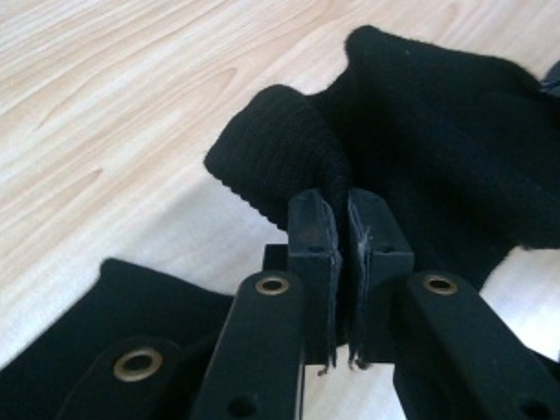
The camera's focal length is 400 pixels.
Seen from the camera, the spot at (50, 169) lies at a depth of 0.213 metres.
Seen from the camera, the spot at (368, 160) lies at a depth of 0.117 metres.
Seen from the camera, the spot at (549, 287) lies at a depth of 0.190 metres.
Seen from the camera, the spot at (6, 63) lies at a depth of 0.242 metres.
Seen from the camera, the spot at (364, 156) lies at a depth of 0.118 metres.
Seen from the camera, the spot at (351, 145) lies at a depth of 0.119 metres.
